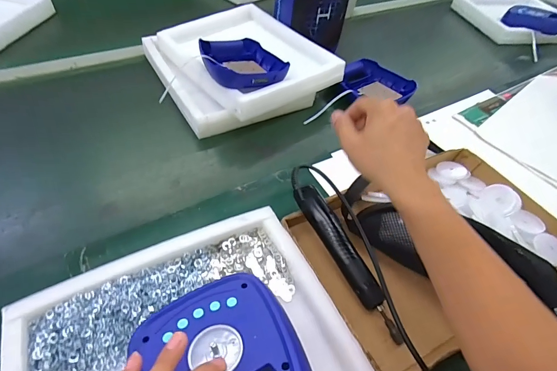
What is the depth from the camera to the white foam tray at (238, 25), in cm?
75.4
